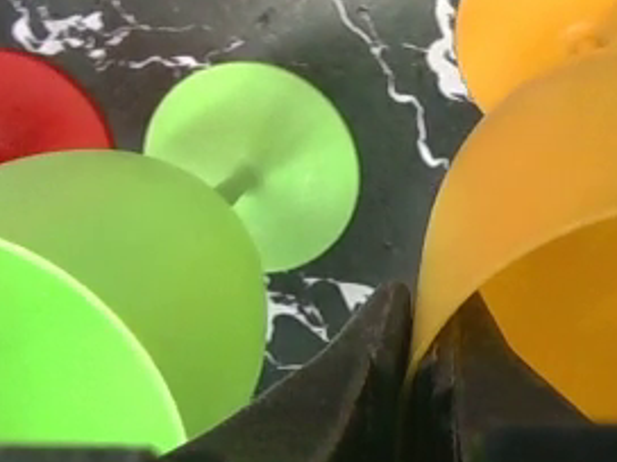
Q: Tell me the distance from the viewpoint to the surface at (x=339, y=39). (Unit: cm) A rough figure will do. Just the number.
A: 29
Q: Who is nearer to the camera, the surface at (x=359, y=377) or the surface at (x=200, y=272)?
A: surface at (x=359, y=377)
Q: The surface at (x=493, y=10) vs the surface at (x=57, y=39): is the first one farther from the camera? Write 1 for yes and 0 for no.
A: 0
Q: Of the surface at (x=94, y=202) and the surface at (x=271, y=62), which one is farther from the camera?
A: surface at (x=271, y=62)
